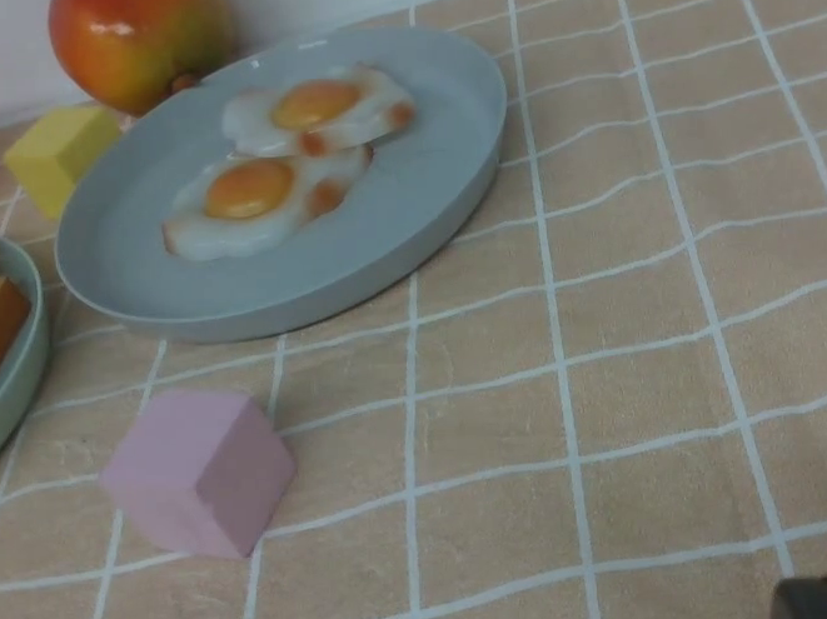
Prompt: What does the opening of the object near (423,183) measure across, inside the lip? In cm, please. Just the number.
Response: 17.0

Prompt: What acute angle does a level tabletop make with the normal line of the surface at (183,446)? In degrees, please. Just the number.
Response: 89

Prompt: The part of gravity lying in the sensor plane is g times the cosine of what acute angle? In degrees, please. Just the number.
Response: 37

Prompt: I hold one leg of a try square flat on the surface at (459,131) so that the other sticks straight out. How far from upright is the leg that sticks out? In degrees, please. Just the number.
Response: 11

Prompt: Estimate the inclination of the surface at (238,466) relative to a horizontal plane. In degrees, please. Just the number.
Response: 90

